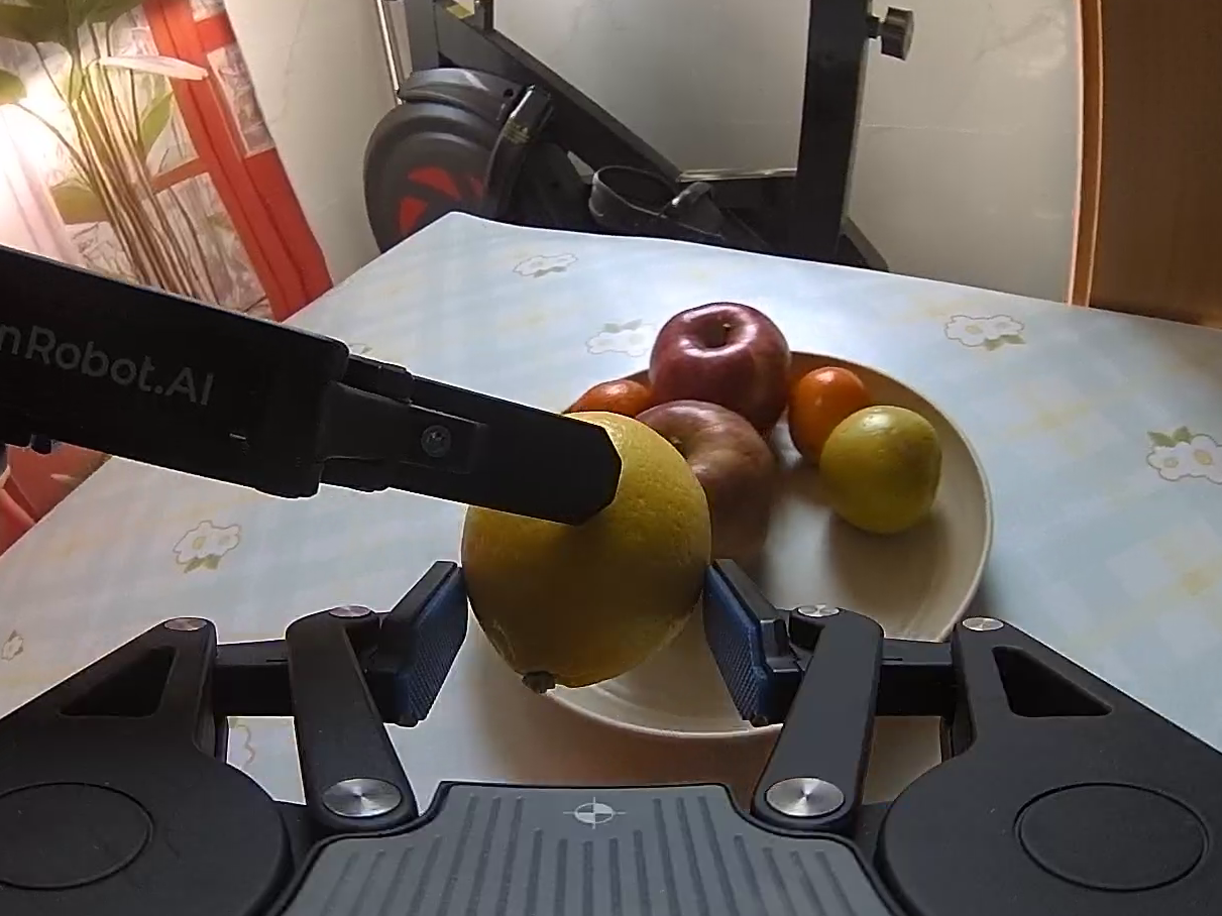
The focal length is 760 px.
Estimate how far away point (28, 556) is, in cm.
39.8
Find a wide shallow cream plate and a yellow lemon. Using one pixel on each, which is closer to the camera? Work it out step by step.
Wide shallow cream plate: pixel (913, 580), depth ≈ 24.6 cm
Yellow lemon: pixel (577, 603), depth ≈ 12.4 cm
Compare the depths: 12.4 < 24.6
Closer: yellow lemon
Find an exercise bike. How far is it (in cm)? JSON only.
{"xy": [487, 134], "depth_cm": 98.8}
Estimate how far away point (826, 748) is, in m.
0.07
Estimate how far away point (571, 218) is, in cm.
101.4
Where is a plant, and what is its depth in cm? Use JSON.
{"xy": [62, 2], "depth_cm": 57.8}
